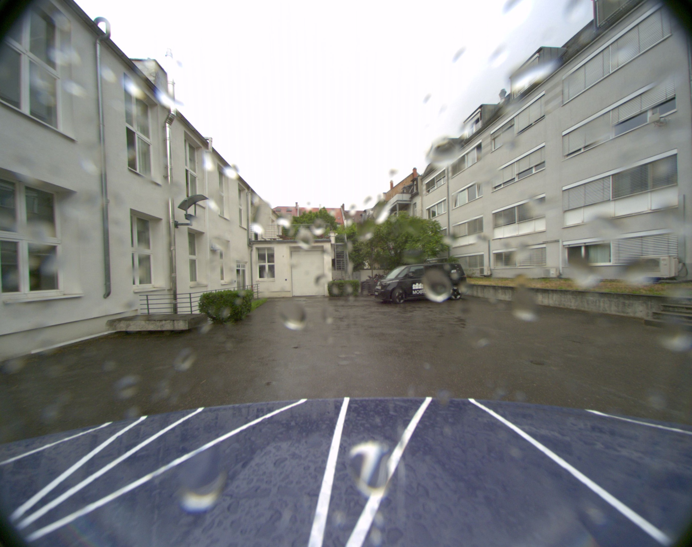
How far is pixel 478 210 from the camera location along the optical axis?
802 inches

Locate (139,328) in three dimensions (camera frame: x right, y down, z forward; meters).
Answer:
(-5.00, 1.25, 5.84)

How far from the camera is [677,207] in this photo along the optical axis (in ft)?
31.5

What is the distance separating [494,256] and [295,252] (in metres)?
15.3

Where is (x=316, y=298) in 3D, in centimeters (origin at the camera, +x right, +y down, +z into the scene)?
(-222, 156, 1730)

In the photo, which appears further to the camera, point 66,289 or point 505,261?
point 505,261

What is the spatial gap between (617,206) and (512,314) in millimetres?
8739

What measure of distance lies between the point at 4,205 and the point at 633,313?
15049 mm

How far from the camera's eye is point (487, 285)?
13025mm

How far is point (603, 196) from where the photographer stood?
11.9 metres

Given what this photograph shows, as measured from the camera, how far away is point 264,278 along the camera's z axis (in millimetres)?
20763

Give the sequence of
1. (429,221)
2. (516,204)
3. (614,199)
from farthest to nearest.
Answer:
(429,221), (516,204), (614,199)

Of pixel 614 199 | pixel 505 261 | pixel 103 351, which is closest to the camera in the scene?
pixel 103 351

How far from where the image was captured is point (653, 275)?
9885 mm

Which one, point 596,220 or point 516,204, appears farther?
point 516,204

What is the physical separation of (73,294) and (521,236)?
21240mm

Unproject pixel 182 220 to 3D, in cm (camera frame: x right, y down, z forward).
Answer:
(-649, -219, 959)

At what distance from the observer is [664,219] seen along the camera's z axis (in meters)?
9.82

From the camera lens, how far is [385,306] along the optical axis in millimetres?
11942

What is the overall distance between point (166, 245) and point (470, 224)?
2209 centimetres

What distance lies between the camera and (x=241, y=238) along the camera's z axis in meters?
15.8

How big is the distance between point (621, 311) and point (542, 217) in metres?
10.2

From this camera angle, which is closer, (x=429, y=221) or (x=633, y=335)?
(x=633, y=335)
